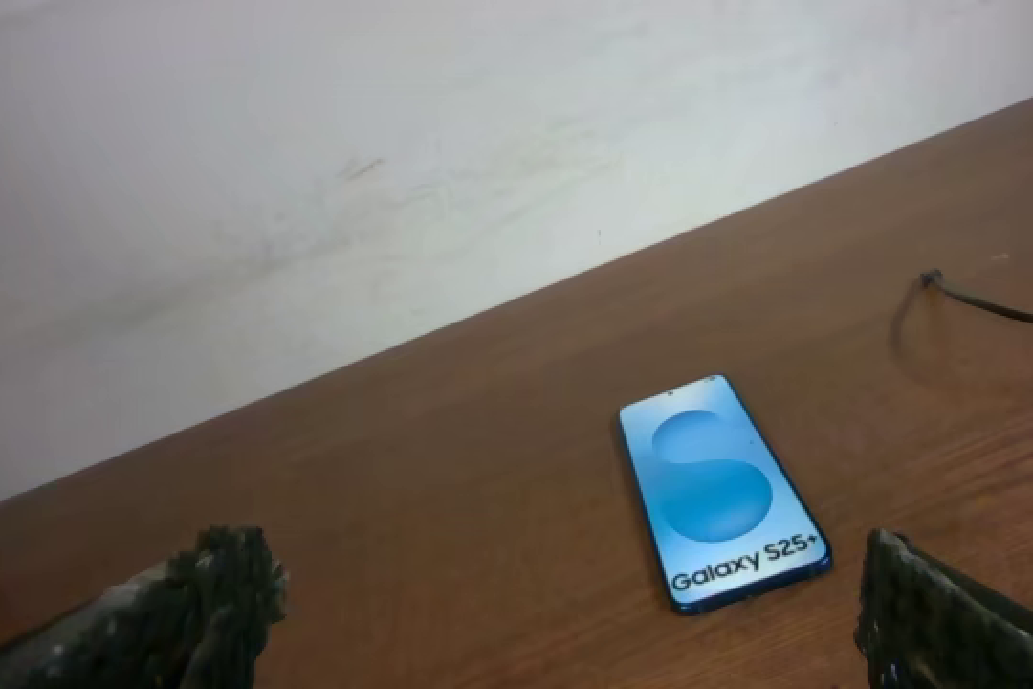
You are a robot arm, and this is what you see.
Q1. Give me the width of the phone, please. Use millimeters. Tell me briefly.
A1. Best guess: 75 mm.

